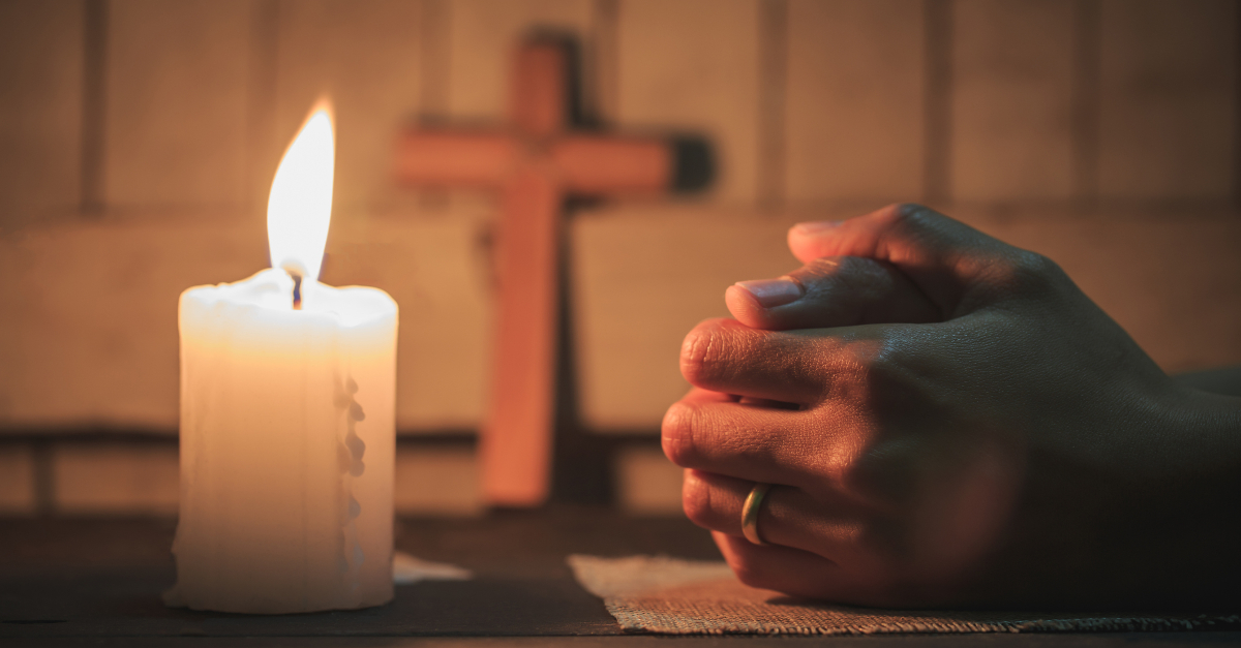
Prompt: How far away does the candle at pixel (x=288, y=421) sit from the point where this was shot?
(1) 624 mm
(2) 297 mm
(3) 1312 mm
Response: (2) 297 mm

Prompt: For this image, determine the depth of the candle flame at pixel (x=303, y=197).
(1) 159 mm
(2) 322 mm
Response: (2) 322 mm

Prompt: depth from camera for point (x=822, y=344)
(1) 315 mm
(2) 135 mm
(3) 206 mm
(4) 88 mm
Response: (1) 315 mm

